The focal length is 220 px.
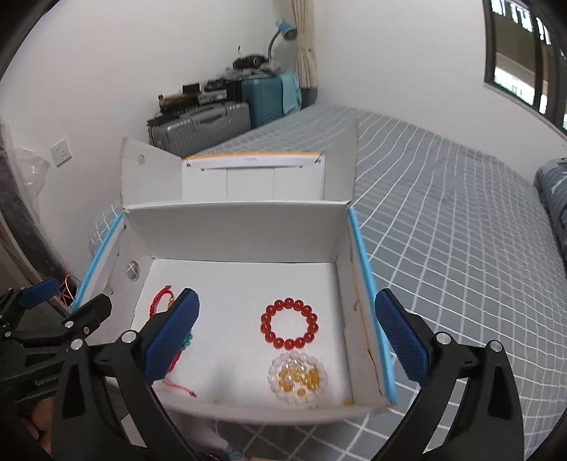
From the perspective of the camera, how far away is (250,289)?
1.033ft

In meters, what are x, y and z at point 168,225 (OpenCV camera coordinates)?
(-0.180, -0.009, 0.288)

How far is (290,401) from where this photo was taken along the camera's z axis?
200 millimetres

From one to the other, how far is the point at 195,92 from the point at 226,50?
1.191 feet

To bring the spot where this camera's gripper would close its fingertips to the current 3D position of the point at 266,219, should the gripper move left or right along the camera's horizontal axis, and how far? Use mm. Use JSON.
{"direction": "left", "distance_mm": 31}

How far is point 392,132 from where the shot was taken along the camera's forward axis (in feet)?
2.881

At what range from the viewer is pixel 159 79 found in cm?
68.7

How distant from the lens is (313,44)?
3.066 feet

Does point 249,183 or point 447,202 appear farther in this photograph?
point 447,202

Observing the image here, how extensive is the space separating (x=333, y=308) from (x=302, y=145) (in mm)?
656

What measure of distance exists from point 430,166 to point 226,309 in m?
0.853

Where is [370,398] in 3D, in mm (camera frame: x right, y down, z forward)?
(77, 157, 150)

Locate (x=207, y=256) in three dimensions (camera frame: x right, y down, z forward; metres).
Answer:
(-0.136, 0.042, 0.341)

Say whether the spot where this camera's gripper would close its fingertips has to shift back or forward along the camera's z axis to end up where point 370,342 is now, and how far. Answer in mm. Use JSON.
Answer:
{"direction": "forward", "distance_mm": 39}

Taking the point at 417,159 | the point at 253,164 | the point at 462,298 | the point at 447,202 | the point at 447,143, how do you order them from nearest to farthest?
the point at 462,298
the point at 253,164
the point at 447,202
the point at 417,159
the point at 447,143

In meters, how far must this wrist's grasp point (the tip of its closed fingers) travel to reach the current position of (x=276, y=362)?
0.166

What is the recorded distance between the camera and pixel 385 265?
1.150ft

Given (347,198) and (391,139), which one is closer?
(347,198)

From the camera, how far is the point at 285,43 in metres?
1.007

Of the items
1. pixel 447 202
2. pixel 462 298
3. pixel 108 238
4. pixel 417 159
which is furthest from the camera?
pixel 417 159

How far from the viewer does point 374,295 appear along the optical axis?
18.0 centimetres

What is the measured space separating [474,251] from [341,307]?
0.377 metres

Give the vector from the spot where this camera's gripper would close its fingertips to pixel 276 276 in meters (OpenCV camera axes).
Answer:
(-0.021, 0.033, 0.203)

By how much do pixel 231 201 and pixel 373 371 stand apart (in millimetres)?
245

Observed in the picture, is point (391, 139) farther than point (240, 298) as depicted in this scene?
Yes

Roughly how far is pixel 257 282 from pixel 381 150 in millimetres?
731

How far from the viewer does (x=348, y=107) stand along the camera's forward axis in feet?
3.575
